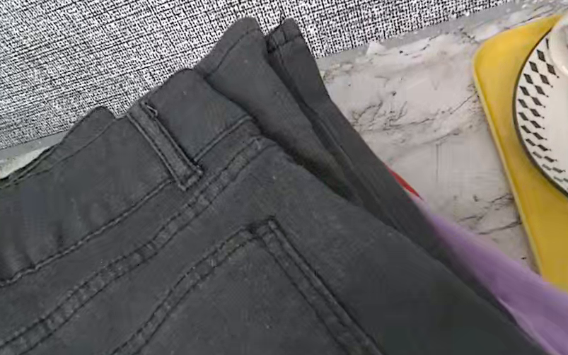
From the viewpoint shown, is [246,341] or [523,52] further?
[523,52]

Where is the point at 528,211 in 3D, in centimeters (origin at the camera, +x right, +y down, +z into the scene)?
(18.6, 2.5, 35.4)

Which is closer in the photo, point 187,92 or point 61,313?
point 61,313

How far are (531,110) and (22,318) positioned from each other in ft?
1.190

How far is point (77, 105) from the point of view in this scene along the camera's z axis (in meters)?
0.610

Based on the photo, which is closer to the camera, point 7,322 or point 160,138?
point 7,322

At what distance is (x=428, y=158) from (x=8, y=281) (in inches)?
12.96

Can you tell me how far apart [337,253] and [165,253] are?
0.254 feet

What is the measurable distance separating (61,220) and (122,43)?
35.7 cm

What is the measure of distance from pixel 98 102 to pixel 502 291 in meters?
0.539

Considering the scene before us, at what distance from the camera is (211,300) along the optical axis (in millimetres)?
182

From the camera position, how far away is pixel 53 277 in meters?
0.213

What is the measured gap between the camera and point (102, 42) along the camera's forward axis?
0.547 meters

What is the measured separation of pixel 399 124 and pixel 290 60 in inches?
8.43

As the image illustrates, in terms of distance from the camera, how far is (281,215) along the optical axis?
7.70 inches

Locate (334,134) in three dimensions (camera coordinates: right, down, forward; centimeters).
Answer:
(2.5, -1.9, 23.7)

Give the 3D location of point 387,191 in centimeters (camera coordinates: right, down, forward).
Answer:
(4.6, 0.6, 20.9)

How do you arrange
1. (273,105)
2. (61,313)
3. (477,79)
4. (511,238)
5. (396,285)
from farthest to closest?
(477,79)
(511,238)
(273,105)
(61,313)
(396,285)

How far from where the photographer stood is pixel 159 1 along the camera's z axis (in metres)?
0.505

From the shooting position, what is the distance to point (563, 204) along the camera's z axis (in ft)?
1.138

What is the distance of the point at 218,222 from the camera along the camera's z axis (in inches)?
8.09

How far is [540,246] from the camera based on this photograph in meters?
0.336

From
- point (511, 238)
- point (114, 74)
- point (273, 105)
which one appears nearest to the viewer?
point (273, 105)
